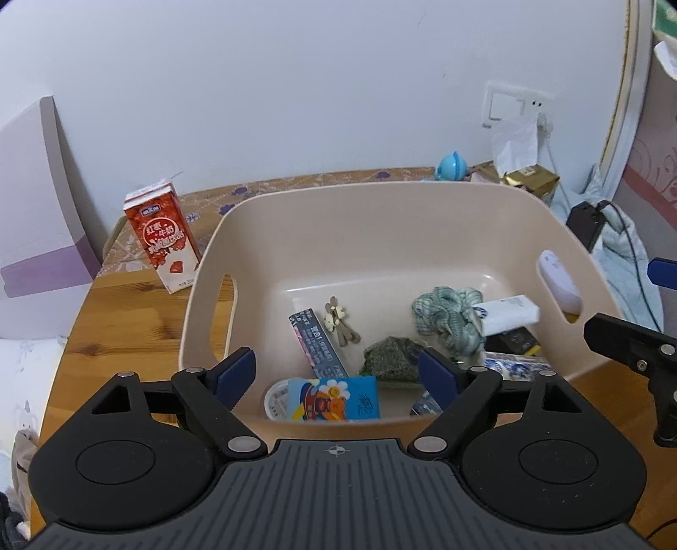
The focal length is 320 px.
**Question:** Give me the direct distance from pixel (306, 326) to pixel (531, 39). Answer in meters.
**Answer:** 0.601

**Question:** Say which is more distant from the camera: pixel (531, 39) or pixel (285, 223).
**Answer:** pixel (531, 39)

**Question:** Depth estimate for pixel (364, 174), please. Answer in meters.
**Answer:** 0.522

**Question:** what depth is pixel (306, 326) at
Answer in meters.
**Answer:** 0.277

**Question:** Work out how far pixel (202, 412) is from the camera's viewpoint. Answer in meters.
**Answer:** 0.071

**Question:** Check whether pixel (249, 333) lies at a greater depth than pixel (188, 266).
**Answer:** No

